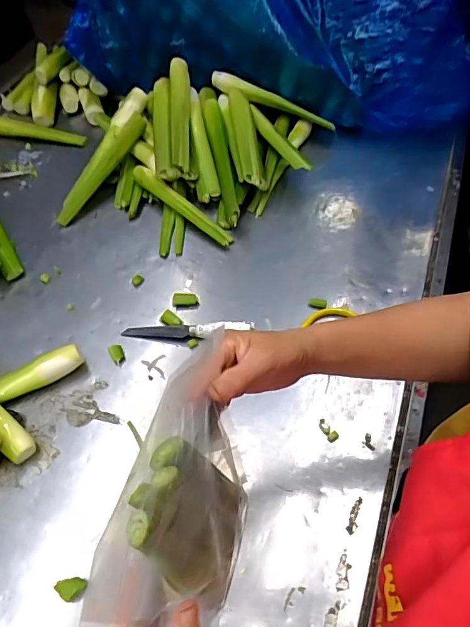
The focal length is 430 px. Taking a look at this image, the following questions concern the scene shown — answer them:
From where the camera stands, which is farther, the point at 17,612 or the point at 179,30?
the point at 179,30

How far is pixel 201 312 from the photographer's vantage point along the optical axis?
27.89 inches

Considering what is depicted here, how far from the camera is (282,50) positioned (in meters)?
0.887

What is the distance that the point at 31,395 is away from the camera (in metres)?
0.638

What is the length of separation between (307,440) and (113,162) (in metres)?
0.665

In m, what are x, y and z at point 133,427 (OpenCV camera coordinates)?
(-0.144, 0.165, 0.591)

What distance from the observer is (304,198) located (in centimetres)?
86.6

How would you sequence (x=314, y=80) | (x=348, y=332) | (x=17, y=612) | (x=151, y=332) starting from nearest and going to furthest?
(x=348, y=332) < (x=17, y=612) < (x=151, y=332) < (x=314, y=80)

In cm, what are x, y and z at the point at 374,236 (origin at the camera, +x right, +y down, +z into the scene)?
(24.8, -12.7, 78.8)

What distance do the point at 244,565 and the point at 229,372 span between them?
0.266 m

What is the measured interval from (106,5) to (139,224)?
0.434 meters

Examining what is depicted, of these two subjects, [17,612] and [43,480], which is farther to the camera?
[43,480]

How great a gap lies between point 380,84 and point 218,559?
33.46 inches

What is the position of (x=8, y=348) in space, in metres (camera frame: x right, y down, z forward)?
(-0.366, 0.064, 0.704)

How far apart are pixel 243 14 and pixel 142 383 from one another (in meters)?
0.708

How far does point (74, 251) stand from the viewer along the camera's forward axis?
2.715 feet

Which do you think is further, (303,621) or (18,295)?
(18,295)

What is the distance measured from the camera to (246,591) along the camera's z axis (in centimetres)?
44.0

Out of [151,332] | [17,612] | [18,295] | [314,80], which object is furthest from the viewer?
[314,80]

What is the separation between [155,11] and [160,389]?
0.745 m

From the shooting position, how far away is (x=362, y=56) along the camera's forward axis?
85.2 cm

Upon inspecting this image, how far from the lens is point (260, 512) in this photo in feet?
1.644

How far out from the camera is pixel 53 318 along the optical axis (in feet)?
2.422
